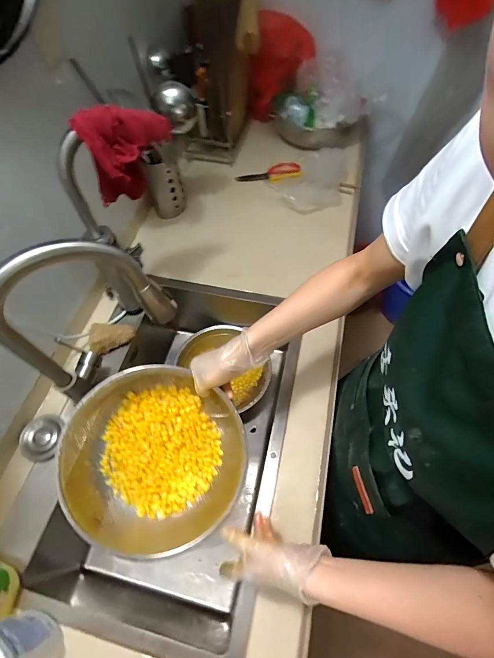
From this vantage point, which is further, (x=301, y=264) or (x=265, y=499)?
(x=301, y=264)

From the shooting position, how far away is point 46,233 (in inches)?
24.46

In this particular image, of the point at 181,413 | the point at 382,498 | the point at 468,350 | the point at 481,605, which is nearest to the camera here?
the point at 468,350

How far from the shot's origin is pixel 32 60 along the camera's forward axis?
0.510m

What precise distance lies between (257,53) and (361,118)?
34.6 cm

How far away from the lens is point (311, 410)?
0.677 meters

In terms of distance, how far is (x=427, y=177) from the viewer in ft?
1.103

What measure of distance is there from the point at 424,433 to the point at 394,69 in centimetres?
121.9

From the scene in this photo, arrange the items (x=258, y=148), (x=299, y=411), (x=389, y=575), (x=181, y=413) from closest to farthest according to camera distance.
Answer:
(x=389, y=575) < (x=181, y=413) < (x=299, y=411) < (x=258, y=148)

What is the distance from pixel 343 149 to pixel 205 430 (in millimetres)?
947

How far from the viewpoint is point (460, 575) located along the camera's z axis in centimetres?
35.8

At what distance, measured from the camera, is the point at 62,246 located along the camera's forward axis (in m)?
0.408

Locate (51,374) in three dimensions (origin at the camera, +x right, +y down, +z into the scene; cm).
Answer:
(-33.0, 7.7, 57.4)

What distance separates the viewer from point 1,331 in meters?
0.439

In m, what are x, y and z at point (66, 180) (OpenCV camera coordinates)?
(-0.288, -0.237, 0.542)

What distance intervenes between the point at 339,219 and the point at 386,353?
65.0cm

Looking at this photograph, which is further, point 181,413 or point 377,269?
point 181,413

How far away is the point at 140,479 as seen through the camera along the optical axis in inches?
22.24

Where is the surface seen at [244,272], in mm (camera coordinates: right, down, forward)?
(-7, -147, 875)

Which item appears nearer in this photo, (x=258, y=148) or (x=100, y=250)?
(x=100, y=250)

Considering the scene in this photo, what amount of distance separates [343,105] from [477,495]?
1173mm

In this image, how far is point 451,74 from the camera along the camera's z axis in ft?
3.409

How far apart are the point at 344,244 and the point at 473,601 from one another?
771mm
